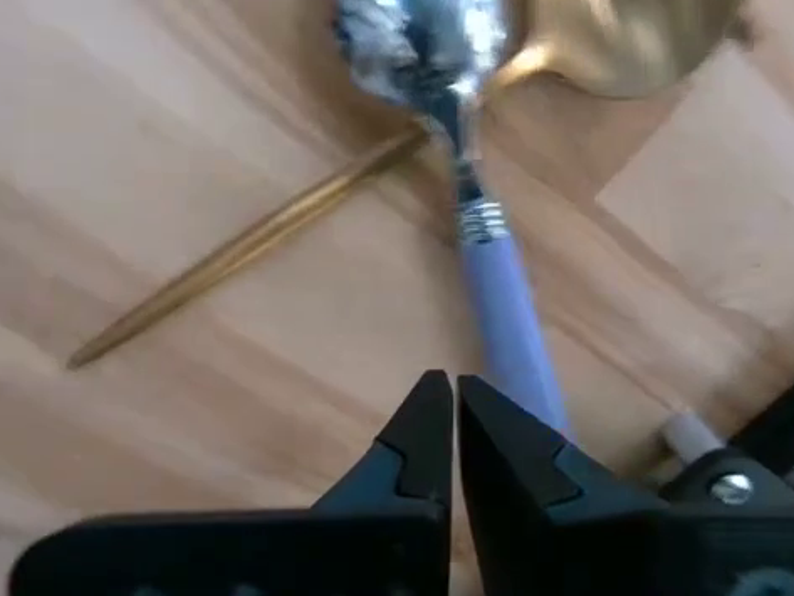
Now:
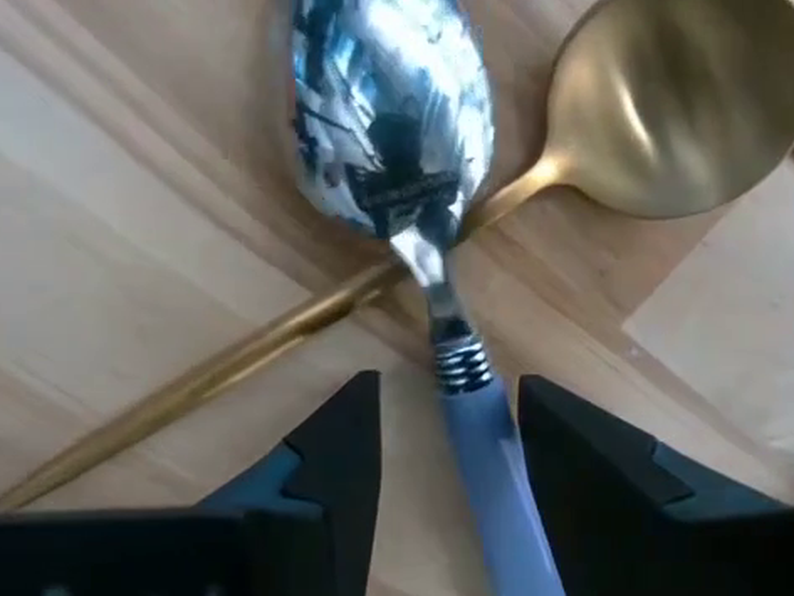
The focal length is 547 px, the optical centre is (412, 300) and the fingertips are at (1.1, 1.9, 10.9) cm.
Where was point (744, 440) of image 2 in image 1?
[702, 300]
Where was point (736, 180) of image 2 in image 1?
[685, 59]
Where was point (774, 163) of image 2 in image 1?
[715, 41]
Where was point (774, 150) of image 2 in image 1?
[715, 29]
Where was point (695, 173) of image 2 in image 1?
[651, 53]
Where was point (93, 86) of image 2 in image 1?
out of view
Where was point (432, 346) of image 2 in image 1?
[452, 205]
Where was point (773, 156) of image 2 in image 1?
[713, 35]
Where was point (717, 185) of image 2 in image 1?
[670, 64]
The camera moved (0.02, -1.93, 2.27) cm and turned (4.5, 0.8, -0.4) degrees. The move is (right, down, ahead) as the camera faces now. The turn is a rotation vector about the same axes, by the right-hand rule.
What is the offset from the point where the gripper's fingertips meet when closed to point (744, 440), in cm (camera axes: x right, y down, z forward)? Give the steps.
Same point in image 1: (702, 300)
Lens distortion: small
Corrected for the turn = (702, 300) rotated by (-4.5, -0.8, 0.4) degrees = (693, 345)
Disparity in y = 345 - 440 = -95 px
Pixels from centre = 345 - 300 = 45 px
Depth = (focal length * move down - pixels from centre * move ahead) / disparity = (547 * (-1.93) - 45 * 2.27) / (-95) = (-1055.71 - 102.15) / (-95) = -1157.86 / (-95) = 12.2 cm
Right of the camera = (x - centre x) * depth / focal length = (744 - 412) * 12.2 / 547 = 7.4 cm
Down from the camera = (y - centre y) * depth / focal length = (440 - 300) * 12.2 / 547 = 3.1 cm
Offset = (right, down, depth) - fingertips = (7.4, 3.1, 12.2) - (1.1, 1.9, 10.9) = (6.3, 1.2, 1.3) cm
Between the fingers? no
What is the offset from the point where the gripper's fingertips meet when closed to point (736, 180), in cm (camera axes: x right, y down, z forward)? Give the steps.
Same point in image 1: (685, 59)
Lens distortion: small
Corrected for the turn = (685, 59) rotated by (-4.5, -0.8, 0.4) degrees = (669, 112)
Disparity in y = 112 - 180 = -68 px
Pixels from centre = 112 - 300 = -188 px
Depth = (focal length * move down - pixels from centre * move ahead) / disparity = (547 * (-1.93) - (-188) * 2.27) / (-68) = (-1055.71 - (-426.76)) / (-68) = -628.95 / (-68) = 9.2 cm
Right of the camera = (x - centre x) * depth / focal length = (736 - 412) * 9.2 / 547 = 5.4 cm
Down from the camera = (y - centre y) * depth / focal length = (180 - 300) * 9.2 / 547 = -2.0 cm
Offset = (right, down, depth) - fingertips = (5.4, -2.0, 9.2) - (1.1, 1.9, 10.9) = (4.3, -3.9, -1.7) cm
Between the fingers? no
